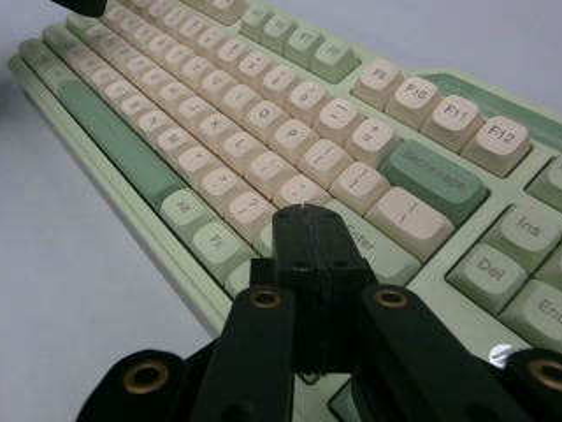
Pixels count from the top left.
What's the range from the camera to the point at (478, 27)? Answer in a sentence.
The camera sees the point at (478, 27) at a depth of 0.23 m.
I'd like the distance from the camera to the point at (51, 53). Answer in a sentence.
The depth at the point at (51, 53) is 0.24 m.
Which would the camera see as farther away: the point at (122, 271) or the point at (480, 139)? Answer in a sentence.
Of the point at (122, 271) and the point at (480, 139), the one sitting further away is the point at (122, 271).
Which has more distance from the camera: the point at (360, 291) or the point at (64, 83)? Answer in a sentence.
Of the point at (64, 83) and the point at (360, 291), the camera is farther from the point at (64, 83).
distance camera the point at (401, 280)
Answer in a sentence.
The depth of the point at (401, 280) is 0.13 m.
